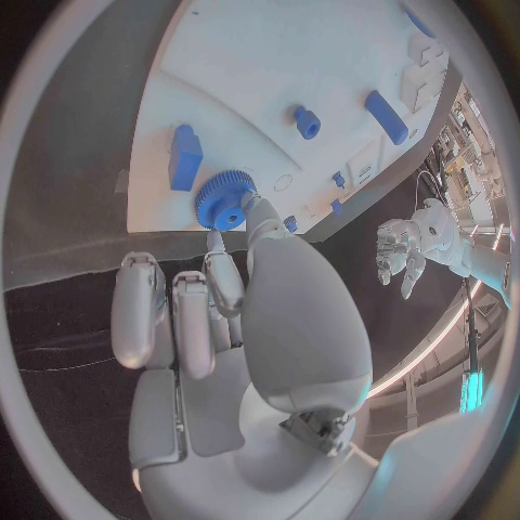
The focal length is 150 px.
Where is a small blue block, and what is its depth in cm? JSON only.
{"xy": [184, 157], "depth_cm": 5.7}
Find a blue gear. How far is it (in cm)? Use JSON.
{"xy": [225, 199], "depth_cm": 11.6}
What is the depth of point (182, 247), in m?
0.178
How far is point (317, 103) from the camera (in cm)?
6.8
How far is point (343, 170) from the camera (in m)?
0.180
